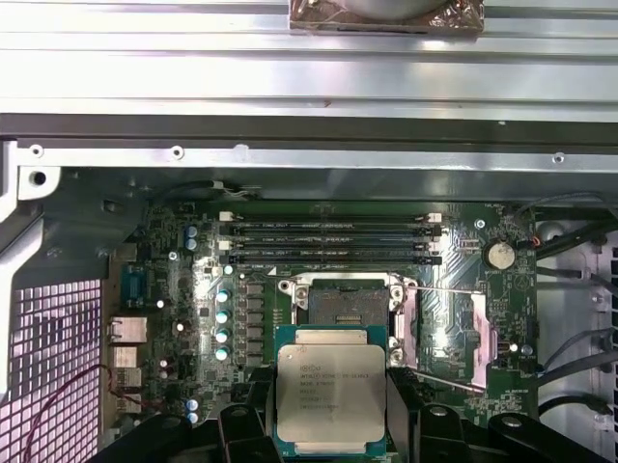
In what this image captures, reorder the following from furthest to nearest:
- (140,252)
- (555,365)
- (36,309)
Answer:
(555,365), (140,252), (36,309)

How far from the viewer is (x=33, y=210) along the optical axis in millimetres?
144

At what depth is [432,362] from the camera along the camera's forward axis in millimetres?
284

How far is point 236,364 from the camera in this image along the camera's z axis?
281 mm

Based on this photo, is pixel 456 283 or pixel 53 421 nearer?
pixel 53 421

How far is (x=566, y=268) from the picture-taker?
0.306 m

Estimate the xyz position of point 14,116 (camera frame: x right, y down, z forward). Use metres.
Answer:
(-0.104, -0.042, 0.133)

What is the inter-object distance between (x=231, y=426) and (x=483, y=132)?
12.7cm

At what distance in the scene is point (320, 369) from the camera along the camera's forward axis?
147 millimetres

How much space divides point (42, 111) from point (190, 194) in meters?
0.134

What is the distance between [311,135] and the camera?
0.136 metres

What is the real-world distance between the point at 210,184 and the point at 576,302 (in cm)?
29.5

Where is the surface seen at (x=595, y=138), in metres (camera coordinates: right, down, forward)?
(0.106, -0.036, 0.139)

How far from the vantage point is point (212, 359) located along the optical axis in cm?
28.1

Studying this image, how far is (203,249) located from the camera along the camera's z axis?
284 millimetres

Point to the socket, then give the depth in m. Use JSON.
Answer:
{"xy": [350, 306], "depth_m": 0.282}

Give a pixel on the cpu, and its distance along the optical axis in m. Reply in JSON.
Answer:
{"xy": [330, 392], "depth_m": 0.146}

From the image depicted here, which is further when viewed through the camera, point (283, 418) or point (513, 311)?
point (513, 311)

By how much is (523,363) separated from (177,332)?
0.260m
